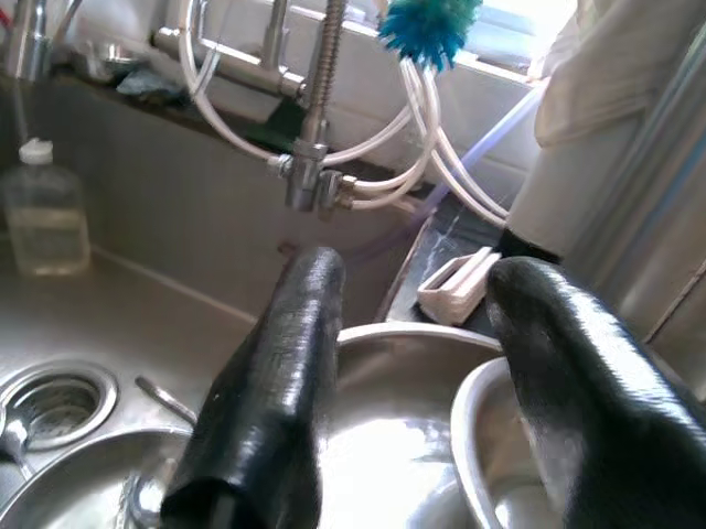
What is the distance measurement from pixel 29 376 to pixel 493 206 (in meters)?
0.490

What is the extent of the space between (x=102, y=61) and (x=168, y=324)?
12.52 inches

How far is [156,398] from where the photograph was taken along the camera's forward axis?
456mm

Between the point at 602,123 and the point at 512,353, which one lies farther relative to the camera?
the point at 602,123

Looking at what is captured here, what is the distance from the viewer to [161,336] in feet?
1.719

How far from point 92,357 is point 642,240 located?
520mm

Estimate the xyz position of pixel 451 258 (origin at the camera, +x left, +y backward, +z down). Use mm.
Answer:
(-77, -344, 1)

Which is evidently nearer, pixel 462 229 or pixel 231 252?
pixel 462 229

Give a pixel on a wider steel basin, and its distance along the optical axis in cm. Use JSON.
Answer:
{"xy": [386, 442], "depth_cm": 17.8}

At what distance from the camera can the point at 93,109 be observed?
0.517 meters

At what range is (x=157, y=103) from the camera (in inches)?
19.61

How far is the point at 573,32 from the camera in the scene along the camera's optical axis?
37.0cm

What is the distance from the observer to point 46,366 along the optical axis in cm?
45.9

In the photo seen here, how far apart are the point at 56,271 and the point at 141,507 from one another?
349 mm

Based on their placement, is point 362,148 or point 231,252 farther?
point 231,252

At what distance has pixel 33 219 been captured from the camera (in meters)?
0.522

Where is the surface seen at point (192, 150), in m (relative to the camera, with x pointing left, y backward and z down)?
(0.182, -0.493, -0.120)

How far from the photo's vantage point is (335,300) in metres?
0.081
